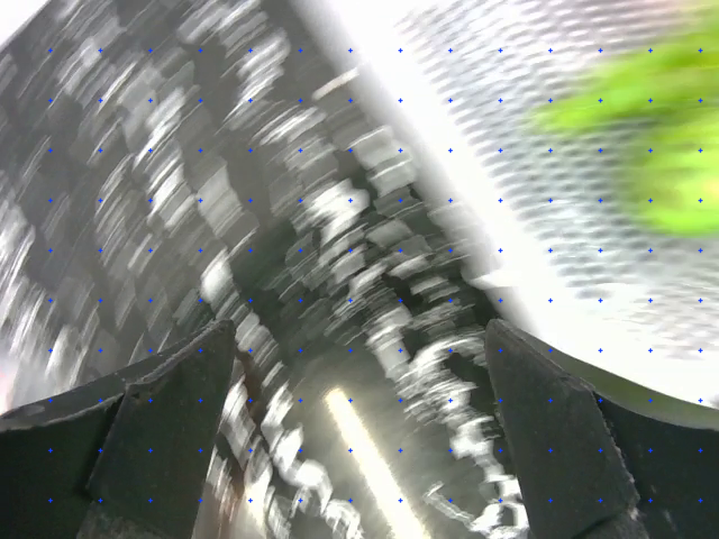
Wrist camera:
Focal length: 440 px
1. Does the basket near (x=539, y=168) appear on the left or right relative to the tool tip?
right
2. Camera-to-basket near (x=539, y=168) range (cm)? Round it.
31
